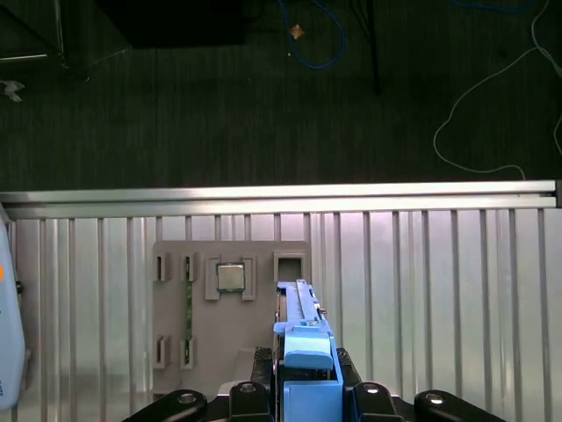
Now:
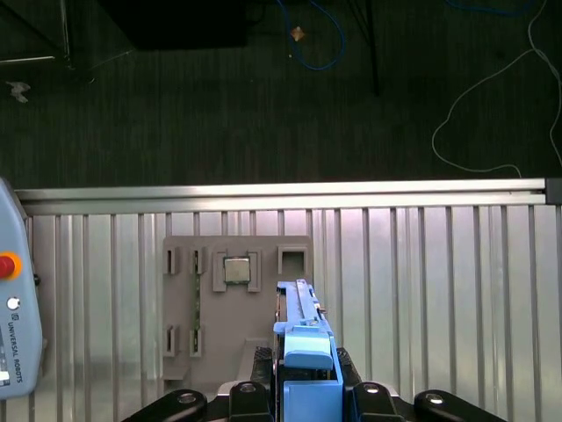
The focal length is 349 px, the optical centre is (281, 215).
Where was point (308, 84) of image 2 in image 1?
[307, 83]
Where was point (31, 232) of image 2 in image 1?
[14, 237]
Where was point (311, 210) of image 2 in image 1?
[309, 214]
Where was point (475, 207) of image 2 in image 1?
[482, 210]
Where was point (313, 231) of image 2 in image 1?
[311, 236]
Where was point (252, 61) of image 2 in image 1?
[250, 60]
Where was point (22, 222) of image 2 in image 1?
[4, 227]
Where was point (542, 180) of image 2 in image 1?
[552, 182]
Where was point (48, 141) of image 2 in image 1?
[43, 141]
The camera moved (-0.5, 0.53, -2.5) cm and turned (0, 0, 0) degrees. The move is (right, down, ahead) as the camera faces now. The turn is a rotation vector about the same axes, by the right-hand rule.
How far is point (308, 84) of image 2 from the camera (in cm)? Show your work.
Match in image 1: (307, 83)
Lens distortion: small
Corrected for the turn = (307, 83) rotated by (0, 0, 0) degrees = (307, 83)
Shift in x = 307 - 308 = -1 px, too small to triangulate
Estimated depth ≈ 132.4 cm
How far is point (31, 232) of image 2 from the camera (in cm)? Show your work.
Match in image 1: (14, 237)
Lens distortion: small
Corrected for the turn = (14, 237) rotated by (0, 0, 0) degrees = (14, 237)
Shift in x = 14 - 31 = -17 px
Pixels from centre = 14 - 281 = -267 px
Depth = (focal length × move right - pixels from centre × move ahead) / shift = (349 × (-0.5) - (-267) × (-2.5)) / (-17) = (-174.5 - 667.5) / (-17) = -842 / (-17) = 49.5 cm
